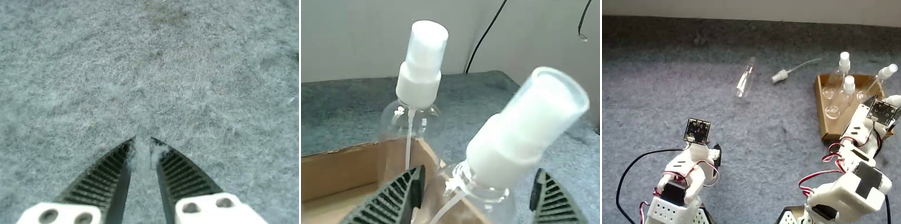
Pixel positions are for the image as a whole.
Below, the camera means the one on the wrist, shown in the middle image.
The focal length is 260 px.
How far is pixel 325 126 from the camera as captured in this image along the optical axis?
0.283 m

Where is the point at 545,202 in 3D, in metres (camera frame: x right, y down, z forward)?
(0.035, 0.033, 0.096)

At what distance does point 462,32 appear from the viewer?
17.72 inches

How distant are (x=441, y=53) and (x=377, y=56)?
28.8 cm

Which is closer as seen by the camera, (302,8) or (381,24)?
(302,8)

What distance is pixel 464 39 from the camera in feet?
1.511

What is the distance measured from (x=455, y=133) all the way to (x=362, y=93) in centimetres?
14.5

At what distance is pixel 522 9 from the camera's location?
1.612 feet

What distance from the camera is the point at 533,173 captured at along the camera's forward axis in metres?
0.274

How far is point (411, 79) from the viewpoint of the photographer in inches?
5.34

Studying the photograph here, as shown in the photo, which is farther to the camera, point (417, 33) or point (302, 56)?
point (302, 56)

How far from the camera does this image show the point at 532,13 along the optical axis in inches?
20.06

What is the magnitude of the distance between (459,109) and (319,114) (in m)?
0.177

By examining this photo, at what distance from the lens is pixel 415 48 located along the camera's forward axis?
0.127 meters

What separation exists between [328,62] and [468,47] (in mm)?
234

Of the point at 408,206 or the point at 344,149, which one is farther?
the point at 344,149

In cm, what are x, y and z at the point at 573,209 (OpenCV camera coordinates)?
(4.3, 3.5, 9.2)

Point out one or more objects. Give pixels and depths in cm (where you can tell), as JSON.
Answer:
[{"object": "capped bottle", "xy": [527, 126]}, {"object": "box", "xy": [337, 167], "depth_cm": 19.8}]
